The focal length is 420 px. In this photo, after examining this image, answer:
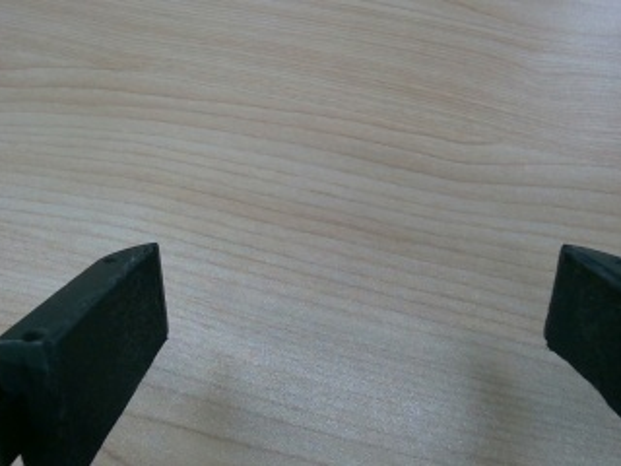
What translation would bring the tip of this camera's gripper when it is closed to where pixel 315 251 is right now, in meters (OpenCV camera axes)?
(-0.009, -0.001, 0.023)

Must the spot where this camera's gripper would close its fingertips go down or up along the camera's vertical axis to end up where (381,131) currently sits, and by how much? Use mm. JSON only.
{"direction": "up", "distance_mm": 46}

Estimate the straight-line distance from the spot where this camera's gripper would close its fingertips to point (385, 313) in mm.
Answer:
23

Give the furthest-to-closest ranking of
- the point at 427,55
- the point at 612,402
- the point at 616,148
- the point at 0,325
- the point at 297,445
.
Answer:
the point at 427,55
the point at 616,148
the point at 0,325
the point at 297,445
the point at 612,402

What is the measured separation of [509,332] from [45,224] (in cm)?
15.3

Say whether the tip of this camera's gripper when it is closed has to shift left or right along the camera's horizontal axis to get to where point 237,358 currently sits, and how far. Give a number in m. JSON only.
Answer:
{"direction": "left", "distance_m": 0.031}

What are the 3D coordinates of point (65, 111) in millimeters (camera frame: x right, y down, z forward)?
(-103, -51, 177)

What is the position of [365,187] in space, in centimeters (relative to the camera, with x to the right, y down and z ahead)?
(1.9, -1.6, 14.8)

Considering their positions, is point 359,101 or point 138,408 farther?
point 359,101

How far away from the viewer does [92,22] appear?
214mm

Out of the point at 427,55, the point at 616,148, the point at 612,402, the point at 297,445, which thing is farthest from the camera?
the point at 427,55

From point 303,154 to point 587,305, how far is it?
0.344 feet

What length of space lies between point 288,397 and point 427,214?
7.3cm

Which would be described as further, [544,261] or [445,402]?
[544,261]

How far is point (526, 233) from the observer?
134mm

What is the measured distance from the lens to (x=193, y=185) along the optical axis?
15.2 cm

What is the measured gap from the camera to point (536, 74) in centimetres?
17.5

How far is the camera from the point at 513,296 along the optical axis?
0.123m

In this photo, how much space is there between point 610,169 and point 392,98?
0.083m

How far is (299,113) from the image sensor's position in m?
0.169

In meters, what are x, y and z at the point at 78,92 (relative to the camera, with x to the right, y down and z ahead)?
(-0.101, -0.061, 0.184)

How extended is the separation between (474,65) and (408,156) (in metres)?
0.062

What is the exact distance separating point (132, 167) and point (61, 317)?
4.22 inches

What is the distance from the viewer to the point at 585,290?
0.079 metres

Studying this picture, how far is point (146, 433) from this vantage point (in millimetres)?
108

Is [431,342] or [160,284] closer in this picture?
[160,284]

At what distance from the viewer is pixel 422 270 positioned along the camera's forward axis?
0.129m
